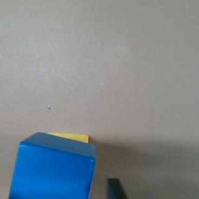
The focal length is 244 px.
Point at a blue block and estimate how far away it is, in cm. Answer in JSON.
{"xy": [51, 189], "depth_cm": 16.9}
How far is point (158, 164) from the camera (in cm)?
28.7
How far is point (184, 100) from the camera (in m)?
0.283
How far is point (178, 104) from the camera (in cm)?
28.4
